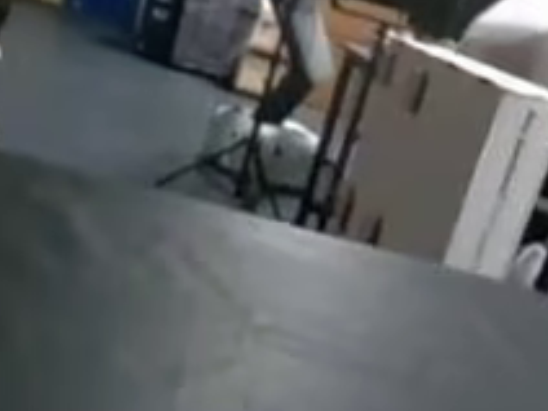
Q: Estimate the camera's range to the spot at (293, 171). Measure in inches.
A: Roughly 150.7 in.
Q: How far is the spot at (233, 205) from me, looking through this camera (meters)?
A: Roughly 3.466 m.
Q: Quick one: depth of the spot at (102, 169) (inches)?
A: Roughly 132.6 in.
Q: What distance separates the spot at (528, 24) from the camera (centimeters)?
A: Roughly 261.3 cm.
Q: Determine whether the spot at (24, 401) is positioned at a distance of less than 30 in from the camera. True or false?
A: True.
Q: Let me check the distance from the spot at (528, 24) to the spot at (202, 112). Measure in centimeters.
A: Roughly 261.1 cm.
